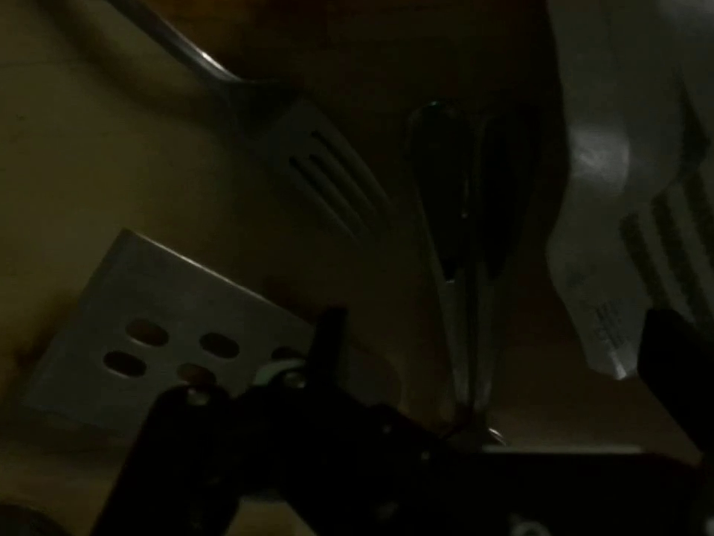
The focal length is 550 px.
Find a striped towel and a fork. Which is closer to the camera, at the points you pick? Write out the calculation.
Striped towel: at (682, 109), depth ≈ 13.4 cm
Fork: at (285, 131), depth ≈ 18.4 cm
Compare the depths: 13.4 < 18.4
Closer: striped towel
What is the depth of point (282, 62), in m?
0.177
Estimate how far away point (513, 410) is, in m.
0.237
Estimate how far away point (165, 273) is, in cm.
19.2
